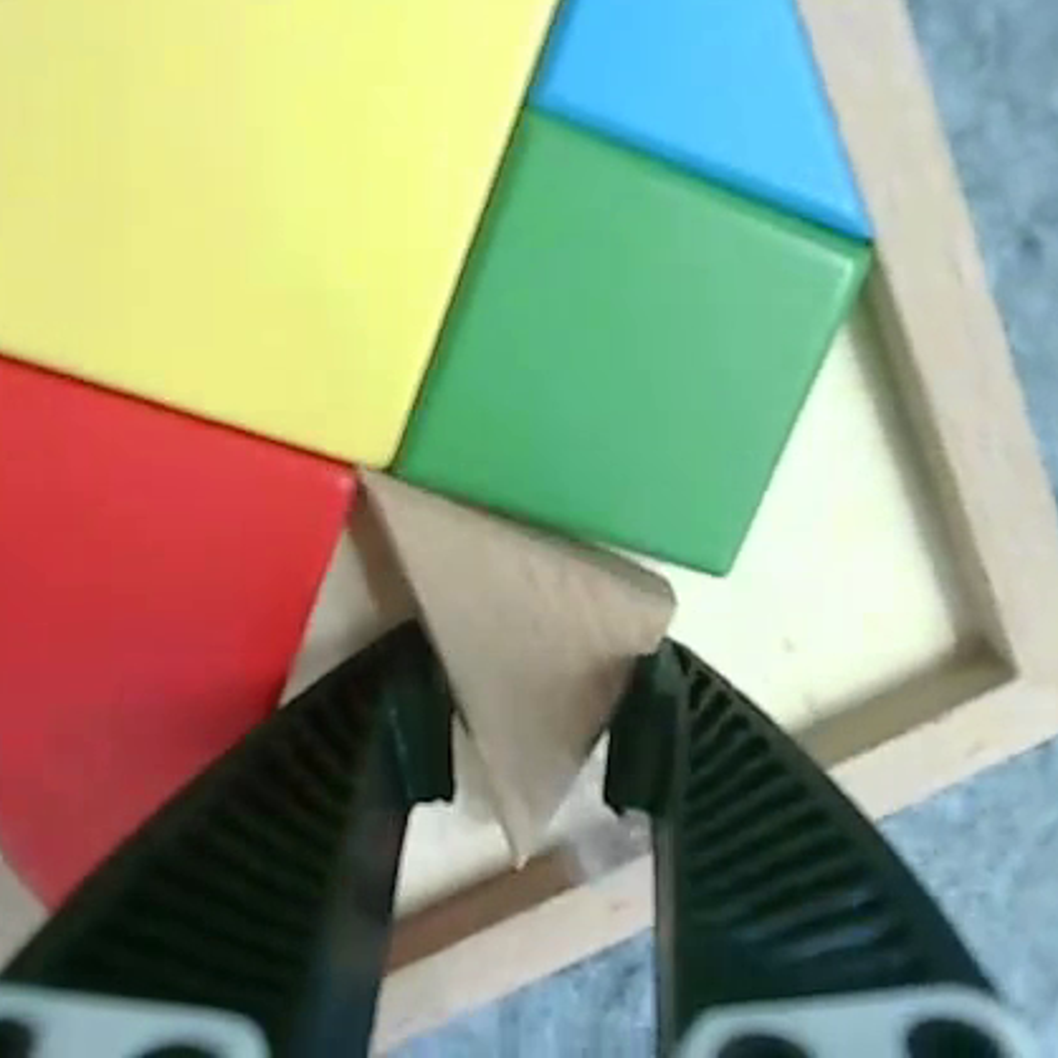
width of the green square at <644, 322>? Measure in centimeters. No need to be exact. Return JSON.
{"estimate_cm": 3}
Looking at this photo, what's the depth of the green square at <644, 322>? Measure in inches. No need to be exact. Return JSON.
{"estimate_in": 4}
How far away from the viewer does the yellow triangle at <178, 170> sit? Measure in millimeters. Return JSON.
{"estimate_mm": 97}
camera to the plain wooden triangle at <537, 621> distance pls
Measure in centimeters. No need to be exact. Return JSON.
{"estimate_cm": 12}
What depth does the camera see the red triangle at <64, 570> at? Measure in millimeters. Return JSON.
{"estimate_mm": 107}
